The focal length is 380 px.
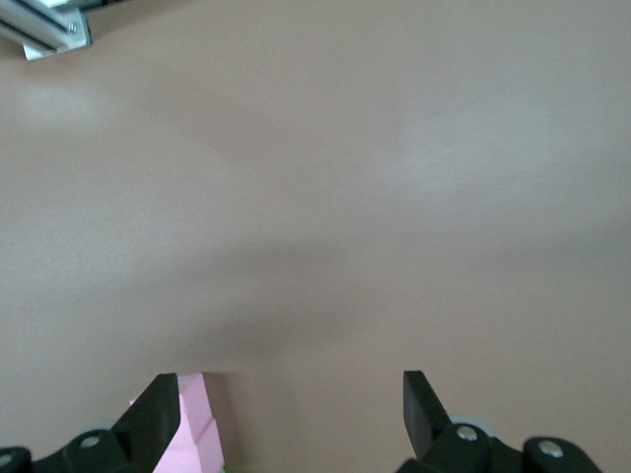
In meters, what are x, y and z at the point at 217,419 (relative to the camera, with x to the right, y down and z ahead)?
(-0.127, 0.229, 0.478)

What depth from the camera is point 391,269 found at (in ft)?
1.458

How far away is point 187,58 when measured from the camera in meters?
0.441

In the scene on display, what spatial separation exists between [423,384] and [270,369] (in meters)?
0.362

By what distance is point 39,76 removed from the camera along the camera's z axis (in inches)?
17.94

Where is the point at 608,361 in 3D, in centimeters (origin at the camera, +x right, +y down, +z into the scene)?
(33.4, 14.1, 43.4)

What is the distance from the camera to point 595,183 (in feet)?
1.371

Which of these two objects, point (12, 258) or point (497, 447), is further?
point (12, 258)

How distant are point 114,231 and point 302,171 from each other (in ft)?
0.797

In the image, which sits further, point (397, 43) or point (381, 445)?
point (381, 445)

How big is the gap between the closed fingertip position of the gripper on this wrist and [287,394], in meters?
0.333

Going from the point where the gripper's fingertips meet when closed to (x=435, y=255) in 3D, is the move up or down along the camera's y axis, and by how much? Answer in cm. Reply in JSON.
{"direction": "up", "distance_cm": 3.9}

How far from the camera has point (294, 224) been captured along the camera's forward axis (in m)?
0.449

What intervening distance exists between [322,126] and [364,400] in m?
0.330

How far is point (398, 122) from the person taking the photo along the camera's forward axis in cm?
42.9

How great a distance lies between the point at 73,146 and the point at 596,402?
0.693 metres

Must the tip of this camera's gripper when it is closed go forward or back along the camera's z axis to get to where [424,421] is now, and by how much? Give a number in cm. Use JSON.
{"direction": "back", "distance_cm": 4.5}

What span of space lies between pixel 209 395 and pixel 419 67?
0.463 metres

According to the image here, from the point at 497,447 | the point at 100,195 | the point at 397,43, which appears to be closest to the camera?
the point at 497,447

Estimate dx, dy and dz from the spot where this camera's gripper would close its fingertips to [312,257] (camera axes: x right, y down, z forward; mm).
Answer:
(4, -37, 287)

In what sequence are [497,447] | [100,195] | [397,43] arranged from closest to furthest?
[497,447] → [397,43] → [100,195]

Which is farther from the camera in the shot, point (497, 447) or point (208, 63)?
point (208, 63)

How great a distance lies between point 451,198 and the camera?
43.2 centimetres

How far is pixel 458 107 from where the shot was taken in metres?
0.422

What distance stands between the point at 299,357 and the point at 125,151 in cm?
32.5

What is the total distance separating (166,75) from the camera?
17.47 inches

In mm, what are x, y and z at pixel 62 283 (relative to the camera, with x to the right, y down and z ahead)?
(-324, 57, 479)
